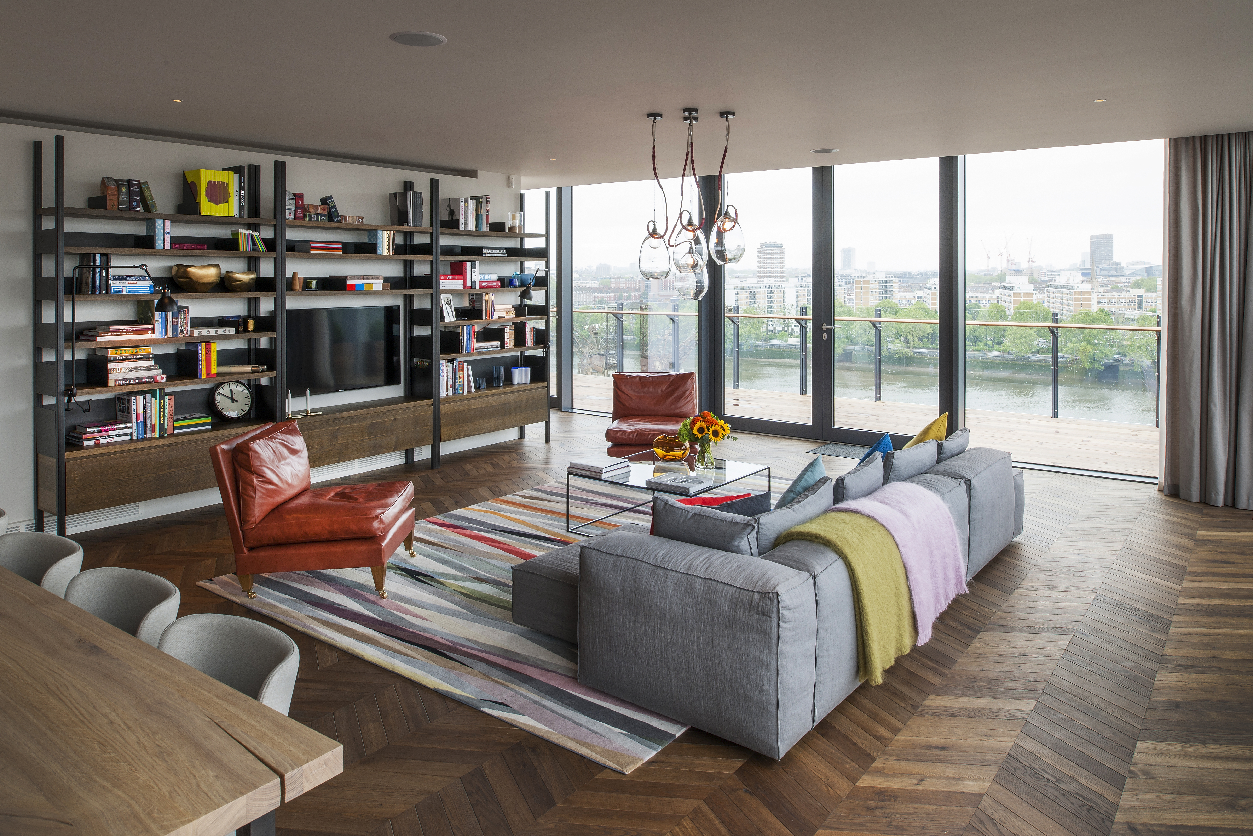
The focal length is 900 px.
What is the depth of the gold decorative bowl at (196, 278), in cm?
550.8
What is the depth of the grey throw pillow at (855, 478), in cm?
377.0
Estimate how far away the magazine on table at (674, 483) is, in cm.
500.4
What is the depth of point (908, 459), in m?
4.21
